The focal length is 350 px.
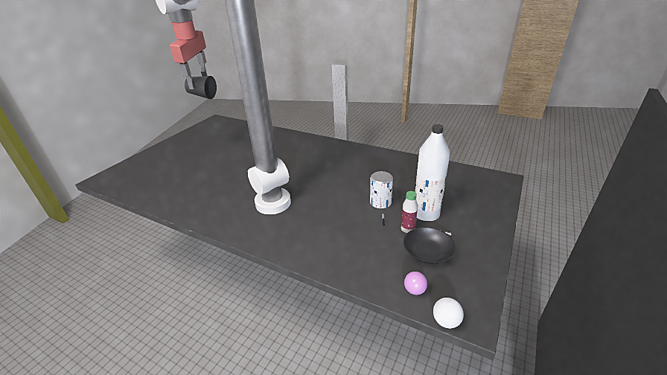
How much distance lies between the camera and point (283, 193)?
4.014ft

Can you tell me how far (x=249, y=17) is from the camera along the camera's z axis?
861 millimetres

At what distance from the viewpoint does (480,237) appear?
1.043m

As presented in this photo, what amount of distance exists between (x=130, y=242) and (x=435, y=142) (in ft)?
6.941

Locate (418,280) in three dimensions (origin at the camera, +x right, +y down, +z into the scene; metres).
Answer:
(0.210, 0.230, 0.851)

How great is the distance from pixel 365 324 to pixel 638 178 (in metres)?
1.224

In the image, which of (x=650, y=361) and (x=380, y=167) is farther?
(x=380, y=167)

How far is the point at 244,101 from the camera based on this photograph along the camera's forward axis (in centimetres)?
99.0

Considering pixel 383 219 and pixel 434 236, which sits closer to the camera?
pixel 434 236

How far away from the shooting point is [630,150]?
1.030 m

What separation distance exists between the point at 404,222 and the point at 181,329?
131.0cm

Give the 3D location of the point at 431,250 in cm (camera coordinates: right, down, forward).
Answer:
(28.4, 18.2, 100.3)

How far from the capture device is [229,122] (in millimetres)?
1861

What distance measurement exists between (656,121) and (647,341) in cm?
57.2

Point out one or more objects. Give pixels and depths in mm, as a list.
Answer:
- bowl (429, 245): 1021 mm
- ball (415, 283): 850 mm
- cup (200, 86): 1284 mm

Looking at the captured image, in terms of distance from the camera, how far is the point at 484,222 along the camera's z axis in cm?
109.8

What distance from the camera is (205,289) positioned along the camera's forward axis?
1907mm

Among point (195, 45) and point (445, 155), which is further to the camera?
point (195, 45)
